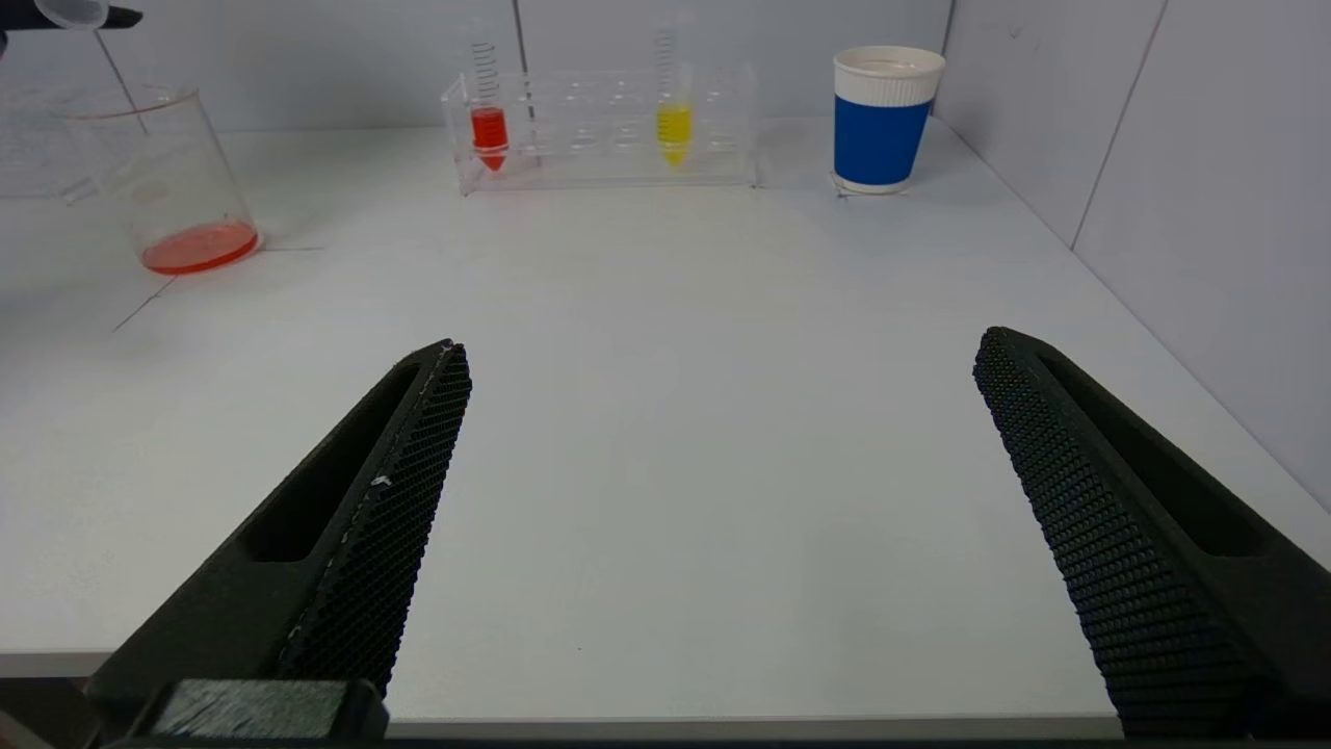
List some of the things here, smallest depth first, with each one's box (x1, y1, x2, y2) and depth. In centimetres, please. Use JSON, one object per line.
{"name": "clear plastic beaker", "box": [55, 85, 260, 275], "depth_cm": 40.3}
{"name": "blue paper cup", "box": [834, 46, 944, 193], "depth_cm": 46.4}
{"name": "clear test tube", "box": [653, 14, 693, 169], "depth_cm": 51.4}
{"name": "clear test tube", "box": [467, 21, 510, 172], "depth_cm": 53.3}
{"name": "clear test tube rack", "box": [443, 64, 756, 195], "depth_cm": 58.1}

